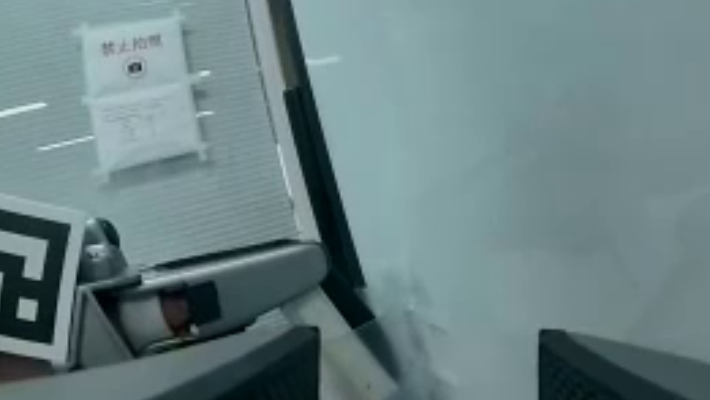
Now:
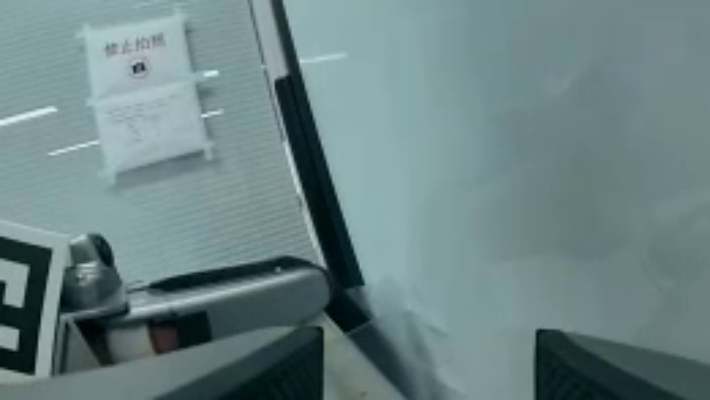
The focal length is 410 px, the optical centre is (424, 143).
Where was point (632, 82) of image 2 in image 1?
[620, 101]
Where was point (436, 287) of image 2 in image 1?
[436, 284]
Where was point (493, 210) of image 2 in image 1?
[493, 212]
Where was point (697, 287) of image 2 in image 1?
[675, 280]
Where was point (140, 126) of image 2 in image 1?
[135, 125]
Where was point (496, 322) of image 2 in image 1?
[496, 322]
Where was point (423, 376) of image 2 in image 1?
[420, 371]
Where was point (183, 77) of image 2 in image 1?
[179, 78]
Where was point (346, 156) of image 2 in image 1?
[350, 160]
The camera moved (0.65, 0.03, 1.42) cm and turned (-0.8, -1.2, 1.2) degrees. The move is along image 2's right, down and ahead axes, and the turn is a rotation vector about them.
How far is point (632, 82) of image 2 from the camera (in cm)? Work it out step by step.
Match in image 1: (620, 101)
Lens distortion: too large to triangulate
Depth ≈ 9.8 cm
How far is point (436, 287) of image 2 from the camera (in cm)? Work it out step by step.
Match in image 1: (436, 284)
Lens distortion: small
With the camera's turn undone = (436, 284) rotated by (0.8, 1.2, -1.2) degrees = (447, 277)
Shift in x = 447 − 436 = 11 px
Pixels from centre = 447 − 424 = 23 px
Depth = (focal length × move right − pixels from centre × move ahead) / shift = (410 × 0.65 − 23 × 1.42) / 11 = (266.5 − 32.66) / 11 = 233.84 / 11 = 21.3 cm
